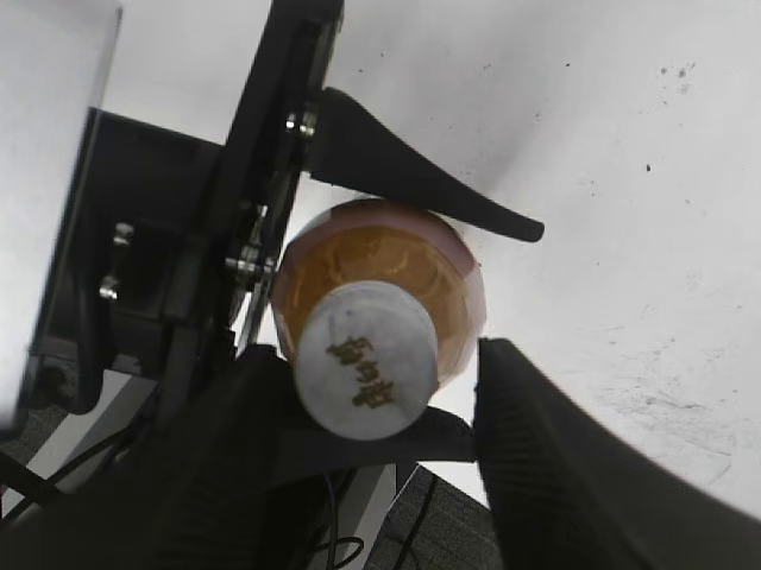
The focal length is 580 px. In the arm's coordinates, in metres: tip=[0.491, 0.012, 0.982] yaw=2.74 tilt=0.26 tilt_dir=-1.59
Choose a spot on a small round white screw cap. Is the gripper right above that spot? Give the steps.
Small round white screw cap: at (365, 360)
Going straight down, the gripper lands at: (377, 385)
Gap right in the picture ≈ -0.002 m
Gap up in the picture ≈ 0.009 m
Picture right, in the arm's axes = (cos(yaw), sin(yaw)) = (cos(2.74), sin(2.74)) = (-0.920, 0.391)
Picture up, in the arm's axes = (-sin(yaw), cos(yaw)) = (-0.391, -0.920)
Move = gap right × picture right + gap up × picture up = -0.002 × (-0.920, 0.391) + 0.009 × (-0.391, -0.920) = (-0.002, -0.009) m
Goal = tip + move = (0.491, 0.012) + (-0.002, -0.009) = (0.489, 0.003) m
Distance to move = √((-0.002)² + (-0.009)²) = 0.009 m
Lined up (within 0.02 m)? 0.009 < 0.02, so yes
